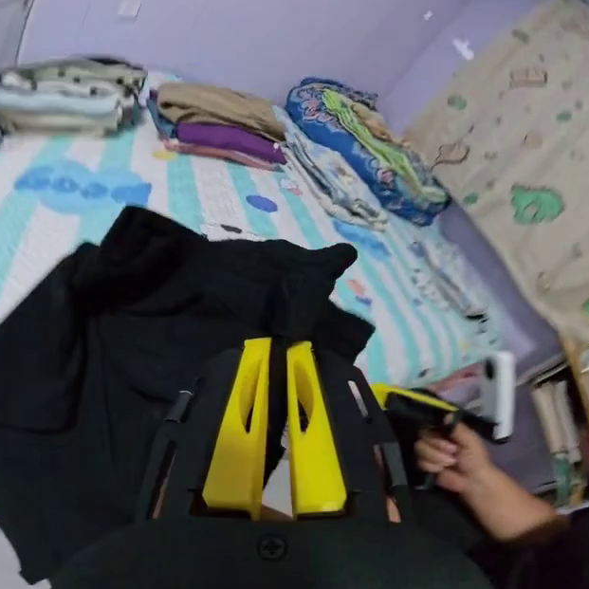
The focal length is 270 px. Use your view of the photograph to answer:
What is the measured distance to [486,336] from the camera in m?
1.005

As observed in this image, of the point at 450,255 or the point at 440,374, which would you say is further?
the point at 450,255

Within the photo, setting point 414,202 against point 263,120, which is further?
point 414,202

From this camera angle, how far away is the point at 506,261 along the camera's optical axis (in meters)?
1.069

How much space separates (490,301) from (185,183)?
1424mm

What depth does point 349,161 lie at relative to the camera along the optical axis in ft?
3.893

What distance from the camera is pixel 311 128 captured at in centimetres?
137.2

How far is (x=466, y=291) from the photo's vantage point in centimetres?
98.3

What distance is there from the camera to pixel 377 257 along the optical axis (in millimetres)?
819

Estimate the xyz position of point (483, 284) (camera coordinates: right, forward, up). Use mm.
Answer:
(990, 1219, 91)

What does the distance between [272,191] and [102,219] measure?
0.461 m

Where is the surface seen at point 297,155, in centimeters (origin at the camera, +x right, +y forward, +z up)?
(1.5, 91.5, 50.8)

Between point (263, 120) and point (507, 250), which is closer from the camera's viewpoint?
point (263, 120)

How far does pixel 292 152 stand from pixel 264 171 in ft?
0.773

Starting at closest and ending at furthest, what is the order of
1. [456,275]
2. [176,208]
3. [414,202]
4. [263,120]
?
[176,208]
[263,120]
[456,275]
[414,202]

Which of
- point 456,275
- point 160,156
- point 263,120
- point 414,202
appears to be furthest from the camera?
point 414,202

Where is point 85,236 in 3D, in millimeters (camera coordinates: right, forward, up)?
(-311, 328, 101)

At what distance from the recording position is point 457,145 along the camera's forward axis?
125.3 cm

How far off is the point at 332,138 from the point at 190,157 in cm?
92.2

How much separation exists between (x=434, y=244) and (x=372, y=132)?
2.203ft

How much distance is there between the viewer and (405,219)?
4.330 feet

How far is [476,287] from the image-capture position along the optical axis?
1.138 meters

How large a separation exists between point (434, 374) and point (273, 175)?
0.733 m
